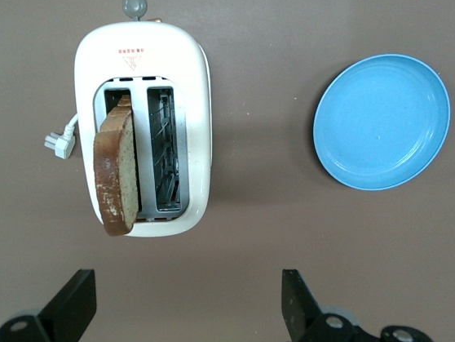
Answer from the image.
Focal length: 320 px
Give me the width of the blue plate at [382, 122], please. Approximately 19.8 cm
